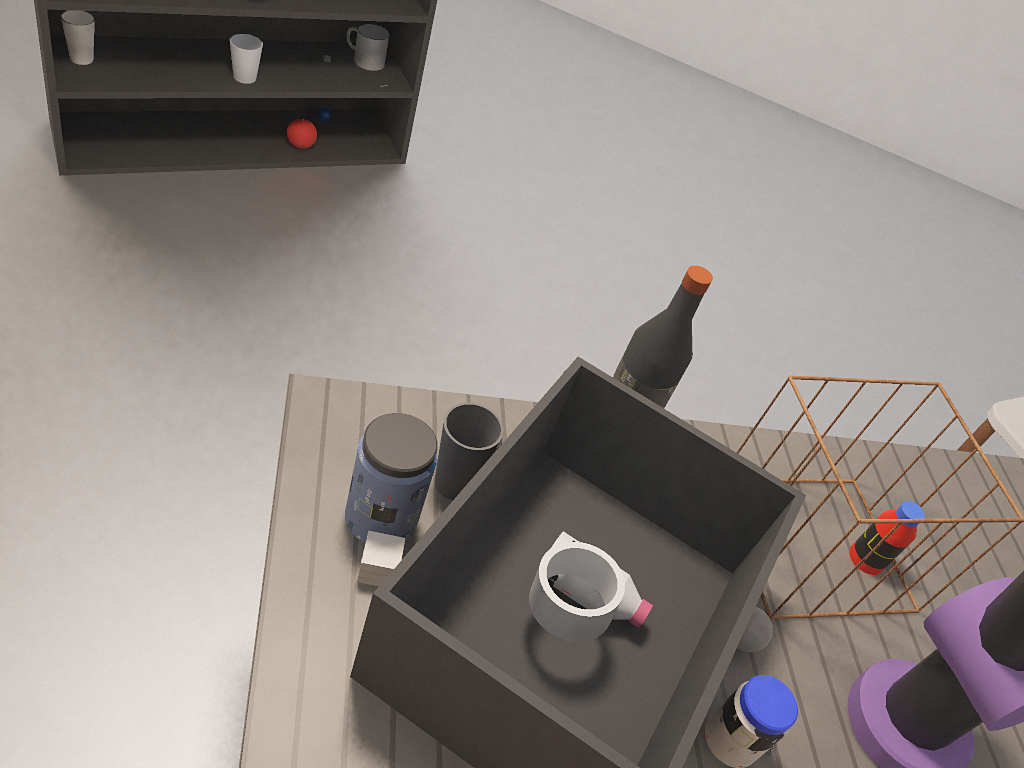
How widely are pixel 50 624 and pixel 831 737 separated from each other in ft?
4.088

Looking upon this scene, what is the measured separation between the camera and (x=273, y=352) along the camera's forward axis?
2.072 m

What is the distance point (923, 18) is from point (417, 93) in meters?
1.860

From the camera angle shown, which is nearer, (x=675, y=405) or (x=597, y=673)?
(x=597, y=673)

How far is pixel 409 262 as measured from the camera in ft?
7.847

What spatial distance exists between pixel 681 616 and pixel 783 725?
19.7 centimetres

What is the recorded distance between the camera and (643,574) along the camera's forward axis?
110.4 centimetres

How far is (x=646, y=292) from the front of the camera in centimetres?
255.4

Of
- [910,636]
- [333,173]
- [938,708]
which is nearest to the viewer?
[938,708]

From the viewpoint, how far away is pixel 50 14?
2231 millimetres

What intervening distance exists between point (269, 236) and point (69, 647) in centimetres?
114.0

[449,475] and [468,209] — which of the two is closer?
[449,475]

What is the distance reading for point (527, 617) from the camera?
102.6 cm

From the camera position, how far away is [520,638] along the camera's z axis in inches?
39.63

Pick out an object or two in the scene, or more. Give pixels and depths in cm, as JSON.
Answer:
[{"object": "jar", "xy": [391, 476], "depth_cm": 94.6}, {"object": "bottle", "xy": [891, 544], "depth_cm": 114.8}]

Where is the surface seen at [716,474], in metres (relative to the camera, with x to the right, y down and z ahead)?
(0.235, 0.104, 1.061)

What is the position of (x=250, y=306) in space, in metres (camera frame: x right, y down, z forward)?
(-0.609, -0.181, 2.149)

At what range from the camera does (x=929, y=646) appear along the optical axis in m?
1.142
